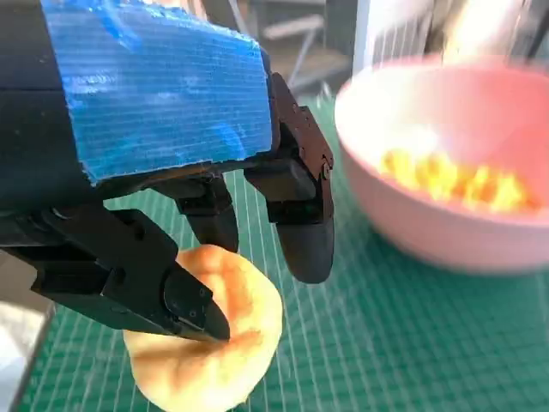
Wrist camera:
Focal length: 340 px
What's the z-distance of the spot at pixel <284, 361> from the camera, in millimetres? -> 202
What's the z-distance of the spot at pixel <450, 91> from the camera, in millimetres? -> 285
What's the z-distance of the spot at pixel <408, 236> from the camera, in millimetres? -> 197
